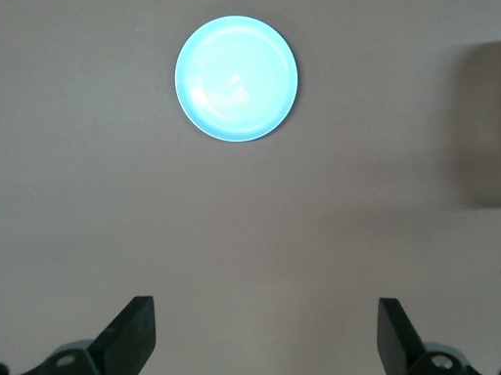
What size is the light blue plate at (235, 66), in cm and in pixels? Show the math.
True span ≈ 18.6 cm
Edges: (236, 16), (236, 141)
Span in the image = 141 - 16 = 125 px
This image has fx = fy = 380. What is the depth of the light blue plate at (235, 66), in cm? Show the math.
Distance from the camera = focal length * true span / span in the image = 380 * 18.6 / 125 = 56.5 cm
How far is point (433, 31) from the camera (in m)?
0.570
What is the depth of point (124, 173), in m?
0.610
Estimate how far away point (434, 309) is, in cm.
63.3
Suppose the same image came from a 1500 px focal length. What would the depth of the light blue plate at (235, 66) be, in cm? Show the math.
Distance from the camera = focal length * true span / span in the image = 1500 * 18.6 / 125 = 223.2 cm
